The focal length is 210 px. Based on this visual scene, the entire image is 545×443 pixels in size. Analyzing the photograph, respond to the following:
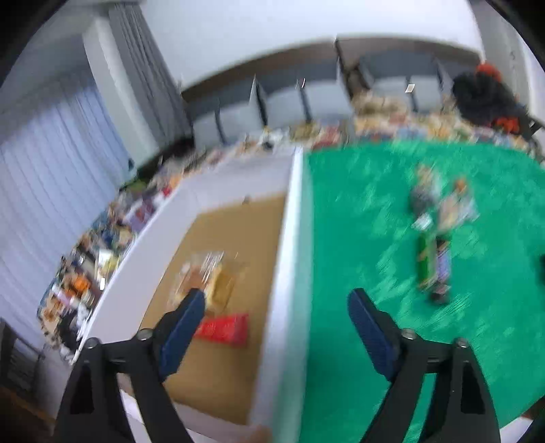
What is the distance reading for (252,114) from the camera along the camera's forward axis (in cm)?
127.2

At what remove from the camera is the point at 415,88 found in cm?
86.0

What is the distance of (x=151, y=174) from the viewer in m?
1.343

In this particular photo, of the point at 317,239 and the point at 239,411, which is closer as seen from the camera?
the point at 239,411

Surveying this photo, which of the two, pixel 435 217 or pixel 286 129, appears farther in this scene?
pixel 286 129

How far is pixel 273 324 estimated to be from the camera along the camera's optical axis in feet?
0.530

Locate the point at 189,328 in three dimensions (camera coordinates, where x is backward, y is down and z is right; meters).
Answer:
(-0.086, 0.044, -0.040)

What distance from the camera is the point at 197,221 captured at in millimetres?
523

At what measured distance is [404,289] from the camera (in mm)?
237

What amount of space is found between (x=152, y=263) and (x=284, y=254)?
0.314 metres

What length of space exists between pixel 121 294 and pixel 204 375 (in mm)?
210

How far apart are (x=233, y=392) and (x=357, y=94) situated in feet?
4.909

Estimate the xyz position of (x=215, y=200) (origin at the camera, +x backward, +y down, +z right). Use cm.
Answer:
(-53.5, -9.0, -15.7)

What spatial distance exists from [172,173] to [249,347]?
1.318m

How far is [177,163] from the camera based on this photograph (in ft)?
4.632

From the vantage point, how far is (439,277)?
0.690ft

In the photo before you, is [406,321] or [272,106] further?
[272,106]
